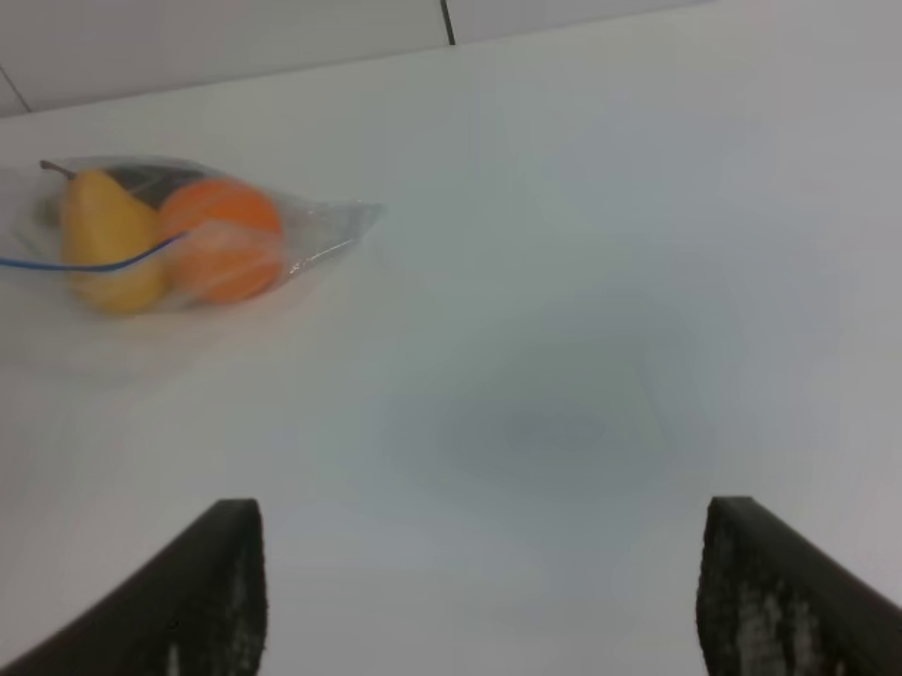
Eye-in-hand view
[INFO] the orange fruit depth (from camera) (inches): 20
